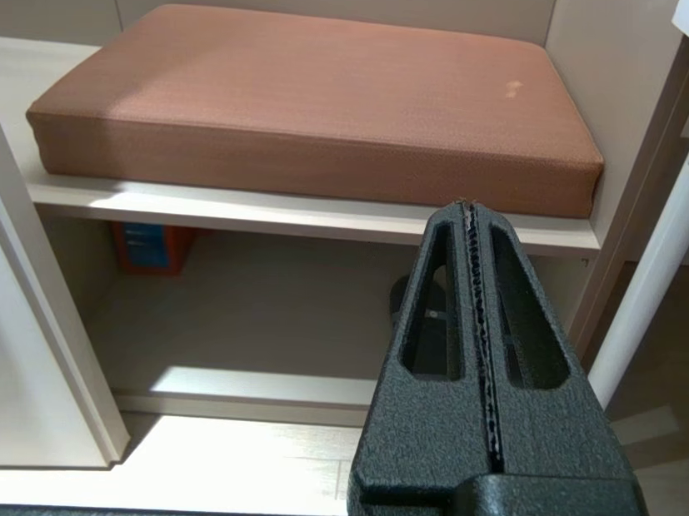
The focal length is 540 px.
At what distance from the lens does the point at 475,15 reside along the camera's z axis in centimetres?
90.4

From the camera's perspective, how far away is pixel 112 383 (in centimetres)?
87.9

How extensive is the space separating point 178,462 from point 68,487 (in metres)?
0.151

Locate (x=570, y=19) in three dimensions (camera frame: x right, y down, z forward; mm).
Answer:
(345, -366, 777)

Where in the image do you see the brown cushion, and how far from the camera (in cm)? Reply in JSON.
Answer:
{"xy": [312, 97], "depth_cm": 68.0}

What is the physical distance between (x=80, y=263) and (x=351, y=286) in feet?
1.481

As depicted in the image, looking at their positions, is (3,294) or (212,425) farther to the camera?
(212,425)

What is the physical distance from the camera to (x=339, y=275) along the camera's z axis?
1.048m

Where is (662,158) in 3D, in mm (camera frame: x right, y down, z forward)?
(329, -103, 515)

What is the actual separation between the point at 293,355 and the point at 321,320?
0.087 metres

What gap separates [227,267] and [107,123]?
45.7cm

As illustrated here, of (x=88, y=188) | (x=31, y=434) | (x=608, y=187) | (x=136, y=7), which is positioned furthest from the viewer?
(x=136, y=7)

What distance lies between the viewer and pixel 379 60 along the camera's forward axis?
0.784 metres

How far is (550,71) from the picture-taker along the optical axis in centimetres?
78.7

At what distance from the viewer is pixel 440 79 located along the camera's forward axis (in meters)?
0.740

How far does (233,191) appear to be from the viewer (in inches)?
26.50

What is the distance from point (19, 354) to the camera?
68.4 cm

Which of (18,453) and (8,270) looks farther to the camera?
(18,453)
